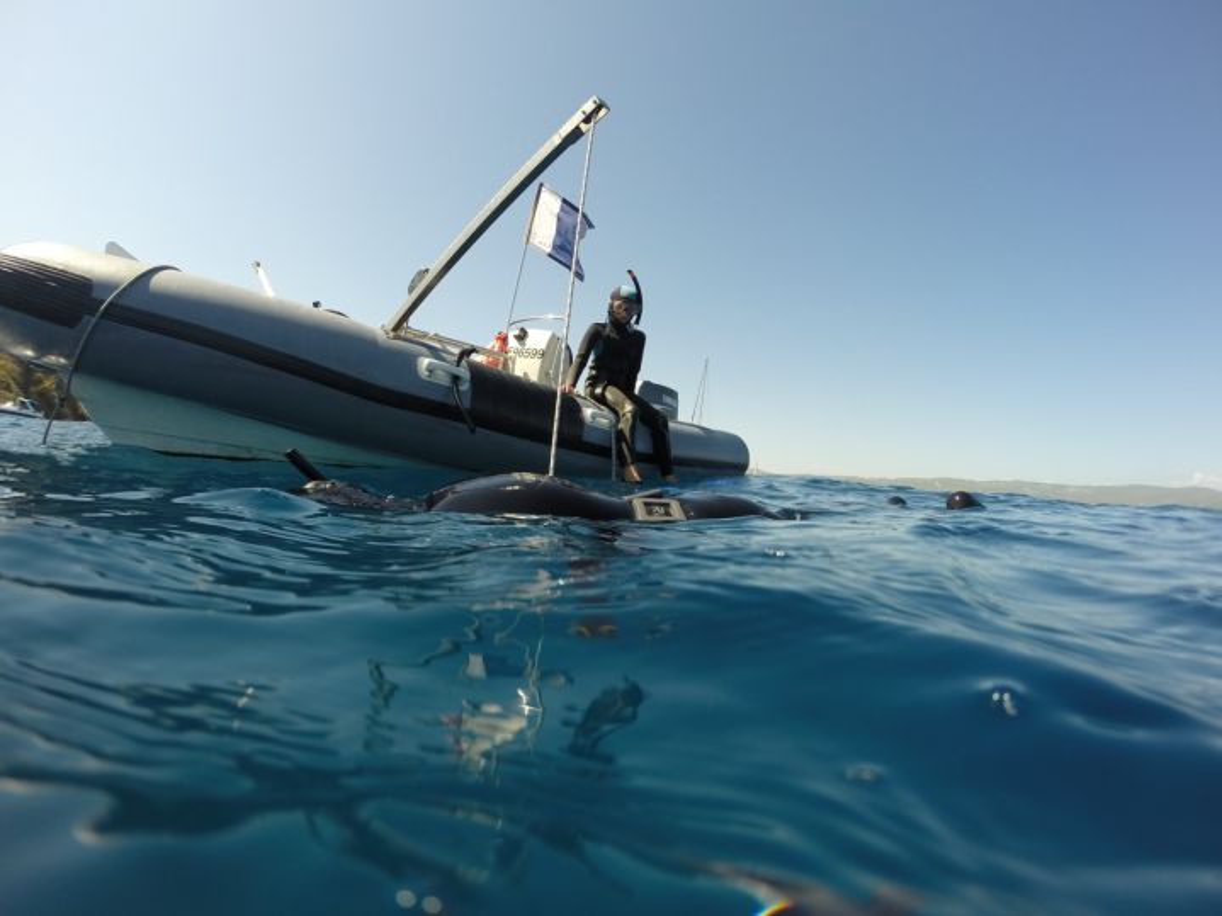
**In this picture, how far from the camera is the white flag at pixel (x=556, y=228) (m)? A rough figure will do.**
4.31m.

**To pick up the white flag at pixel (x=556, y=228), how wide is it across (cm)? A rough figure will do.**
40cm.

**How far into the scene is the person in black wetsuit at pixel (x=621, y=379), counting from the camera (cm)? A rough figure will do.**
413cm.

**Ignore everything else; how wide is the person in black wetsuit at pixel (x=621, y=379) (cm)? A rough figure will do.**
46cm.

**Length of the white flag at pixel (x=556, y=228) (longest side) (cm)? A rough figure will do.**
65cm.

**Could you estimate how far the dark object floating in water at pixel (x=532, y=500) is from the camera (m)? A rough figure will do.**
2.19m.

